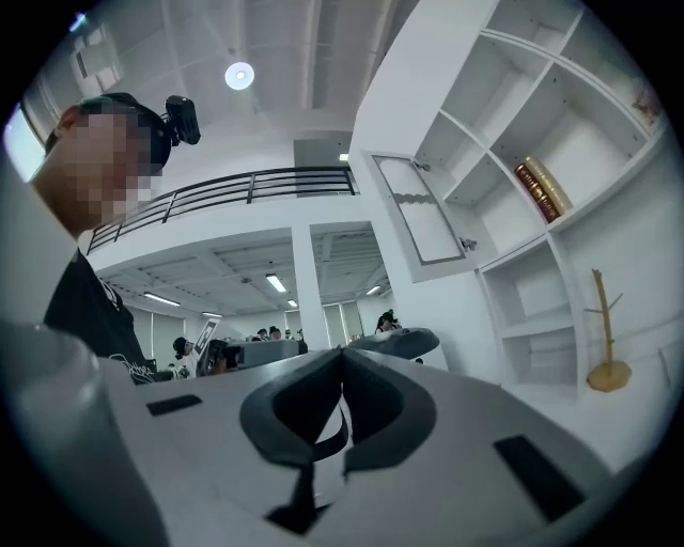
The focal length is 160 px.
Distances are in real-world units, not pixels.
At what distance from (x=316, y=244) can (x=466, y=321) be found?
2.250m

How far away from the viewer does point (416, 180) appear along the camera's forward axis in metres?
0.614

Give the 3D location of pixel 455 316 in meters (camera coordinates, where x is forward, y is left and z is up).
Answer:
(0.840, -0.693, -0.278)

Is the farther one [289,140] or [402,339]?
[289,140]

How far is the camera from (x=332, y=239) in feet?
8.446

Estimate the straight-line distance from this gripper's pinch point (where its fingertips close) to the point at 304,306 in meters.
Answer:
1.425

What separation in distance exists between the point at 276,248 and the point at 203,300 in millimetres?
3825

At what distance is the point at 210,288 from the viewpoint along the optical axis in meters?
3.511

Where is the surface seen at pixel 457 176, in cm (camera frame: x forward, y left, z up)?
(68.2, -62.5, 50.4)

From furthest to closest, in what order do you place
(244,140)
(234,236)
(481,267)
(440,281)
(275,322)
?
(275,322) → (244,140) → (234,236) → (440,281) → (481,267)

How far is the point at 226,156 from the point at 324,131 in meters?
2.127

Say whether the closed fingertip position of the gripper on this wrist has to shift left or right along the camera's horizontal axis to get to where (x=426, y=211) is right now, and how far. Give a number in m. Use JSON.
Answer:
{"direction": "right", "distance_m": 0.330}

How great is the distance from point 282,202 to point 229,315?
227.38 inches

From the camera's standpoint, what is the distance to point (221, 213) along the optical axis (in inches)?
67.64

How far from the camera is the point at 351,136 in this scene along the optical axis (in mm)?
2945

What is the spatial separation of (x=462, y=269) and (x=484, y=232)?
308mm

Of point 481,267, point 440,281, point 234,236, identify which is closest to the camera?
point 481,267

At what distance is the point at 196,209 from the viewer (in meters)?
2.026

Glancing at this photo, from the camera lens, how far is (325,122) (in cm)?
276.6

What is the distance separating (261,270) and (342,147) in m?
3.295

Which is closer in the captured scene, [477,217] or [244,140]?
[477,217]

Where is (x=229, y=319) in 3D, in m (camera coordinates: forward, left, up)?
(5.426, 4.360, -1.918)

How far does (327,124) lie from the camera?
2771 mm

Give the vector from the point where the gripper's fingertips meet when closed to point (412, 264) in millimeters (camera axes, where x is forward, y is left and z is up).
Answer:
(345, -215, 72)

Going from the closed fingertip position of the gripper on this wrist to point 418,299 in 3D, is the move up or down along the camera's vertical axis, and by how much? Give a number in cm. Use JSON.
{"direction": "down", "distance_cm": 18.0}

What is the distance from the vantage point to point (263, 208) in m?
1.813

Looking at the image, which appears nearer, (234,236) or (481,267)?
(481,267)
